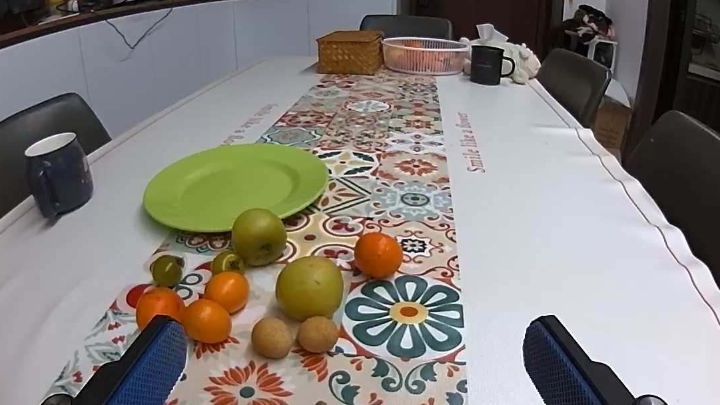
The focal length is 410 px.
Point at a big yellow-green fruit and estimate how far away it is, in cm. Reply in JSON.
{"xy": [310, 288], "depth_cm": 27.3}
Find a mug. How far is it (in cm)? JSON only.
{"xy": [58, 168], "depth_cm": 40.2}
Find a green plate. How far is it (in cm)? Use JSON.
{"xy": [199, 195], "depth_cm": 46.0}
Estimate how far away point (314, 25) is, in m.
2.025
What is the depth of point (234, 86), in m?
0.977
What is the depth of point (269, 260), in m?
0.346
